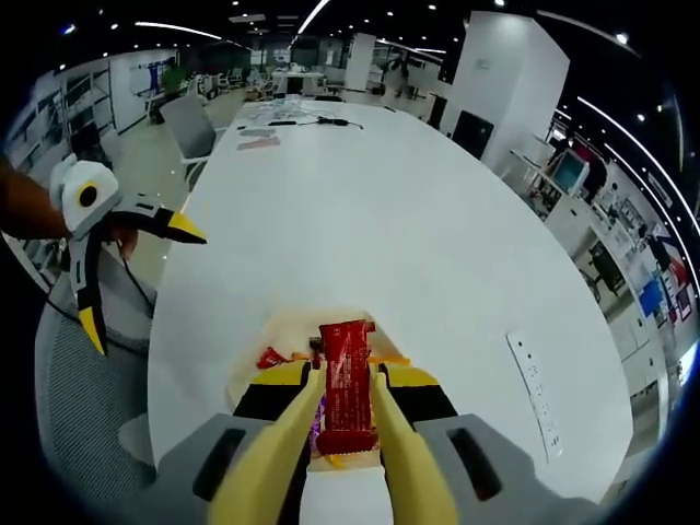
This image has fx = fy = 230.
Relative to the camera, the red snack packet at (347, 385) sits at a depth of 117mm.
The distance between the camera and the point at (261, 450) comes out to 44mm.
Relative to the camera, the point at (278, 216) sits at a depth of 442mm.
